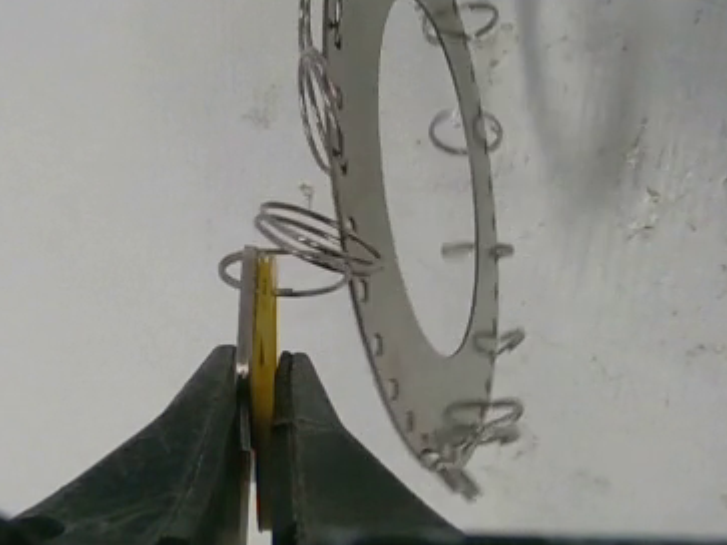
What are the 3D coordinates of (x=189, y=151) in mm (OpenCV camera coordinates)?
(-76, -52, 370)

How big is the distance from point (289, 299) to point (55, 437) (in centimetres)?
19.2

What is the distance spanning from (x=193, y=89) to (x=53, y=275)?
0.451 ft

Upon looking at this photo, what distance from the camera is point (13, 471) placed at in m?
0.503

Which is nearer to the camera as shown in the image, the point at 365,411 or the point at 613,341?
the point at 613,341

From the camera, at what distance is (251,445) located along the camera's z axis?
4.83 inches

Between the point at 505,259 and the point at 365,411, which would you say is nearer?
the point at 505,259

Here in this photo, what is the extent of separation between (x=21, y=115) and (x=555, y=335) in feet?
0.866

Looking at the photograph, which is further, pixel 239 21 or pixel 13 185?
pixel 13 185

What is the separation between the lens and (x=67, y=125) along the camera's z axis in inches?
15.44

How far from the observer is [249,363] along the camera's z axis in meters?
0.131

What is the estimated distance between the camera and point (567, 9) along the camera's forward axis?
289 mm

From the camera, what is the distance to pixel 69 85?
1.256 ft

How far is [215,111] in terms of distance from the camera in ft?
1.170

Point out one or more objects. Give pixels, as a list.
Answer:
- key (257,325)
- ring (413,159)

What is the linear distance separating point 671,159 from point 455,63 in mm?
78

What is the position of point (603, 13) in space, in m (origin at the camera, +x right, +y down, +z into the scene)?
(0.077, -0.084, 0.285)

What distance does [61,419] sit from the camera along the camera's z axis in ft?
1.537
